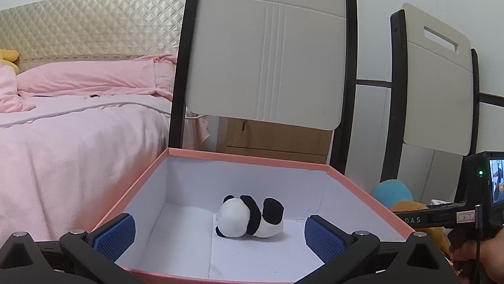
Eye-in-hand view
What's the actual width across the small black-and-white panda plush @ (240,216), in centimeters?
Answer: about 6.0cm
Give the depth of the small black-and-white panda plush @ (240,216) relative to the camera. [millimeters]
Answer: about 387mm
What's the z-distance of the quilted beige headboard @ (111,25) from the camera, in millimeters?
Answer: about 1069mm
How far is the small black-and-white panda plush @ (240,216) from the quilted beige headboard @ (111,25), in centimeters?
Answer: about 111.4cm
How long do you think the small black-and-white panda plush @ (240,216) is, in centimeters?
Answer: about 10.1cm
